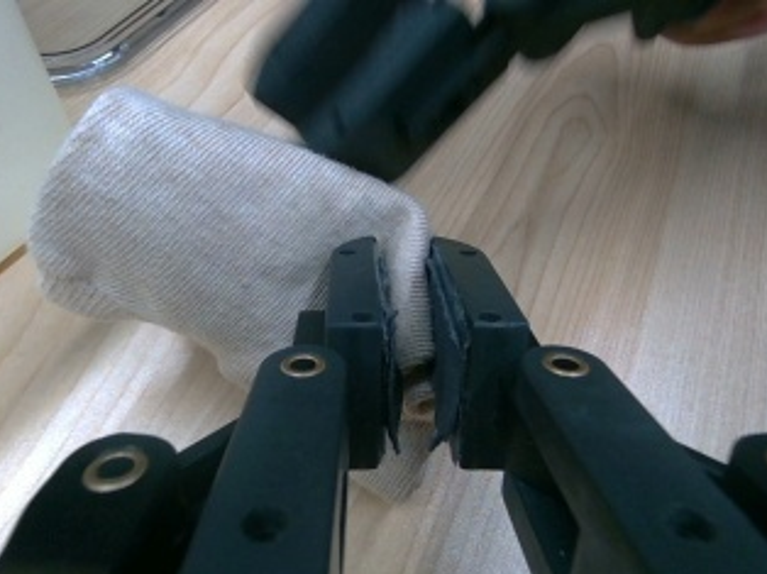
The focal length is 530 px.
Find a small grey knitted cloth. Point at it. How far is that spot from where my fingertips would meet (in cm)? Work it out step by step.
Where the fingertips would meet: at (414, 302), depth ≈ 11.2 cm
Small grey knitted cloth: at (203, 252), depth ≈ 8.5 cm
Forward = object depth - fingertip depth = 8.5 - 11.2 = -2.7 cm
Right of the fingertips ≈ -3.6 cm
Down from the fingertips ≈ -0.8 cm
Total distance = √(forward² + right² + down²) = √((-2.7)² + (-3.6)² + (-0.8)²) = 4.6 cm
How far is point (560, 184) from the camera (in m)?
0.17
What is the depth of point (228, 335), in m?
0.09
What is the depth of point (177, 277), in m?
0.09
